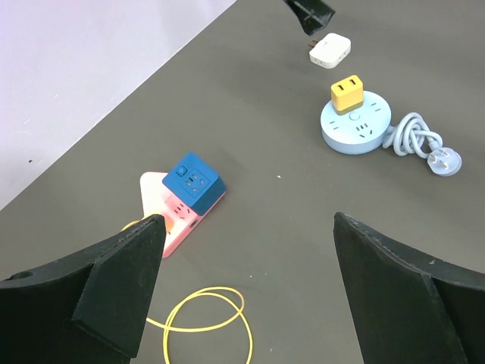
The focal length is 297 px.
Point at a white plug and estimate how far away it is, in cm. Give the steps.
Position in the image: (329, 51)
Endpoints: (316, 64), (344, 37)
Size in pixels = √((344 − 316)² + (64 − 37)²) = 39 px
True size ≈ 7.1 cm
Depth = focal length × true size ÷ size in pixels = 297 × 7.1 ÷ 39 = 54.1 cm
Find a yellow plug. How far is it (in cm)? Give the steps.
Position in the image: (346, 93)
Endpoints: (332, 101), (363, 88)
Size in pixels = √((363 − 332)² + (101 − 88)²) = 34 px
True size ≈ 4.5 cm
Depth = focal length × true size ÷ size in pixels = 297 × 4.5 ÷ 34 = 39.3 cm
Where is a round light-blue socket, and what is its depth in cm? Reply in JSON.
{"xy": [356, 126], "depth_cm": 43.3}
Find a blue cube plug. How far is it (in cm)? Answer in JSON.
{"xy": [194, 182], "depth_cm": 39.5}
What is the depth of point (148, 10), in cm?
58.7
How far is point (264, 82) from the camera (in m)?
0.561
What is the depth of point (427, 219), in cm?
38.1
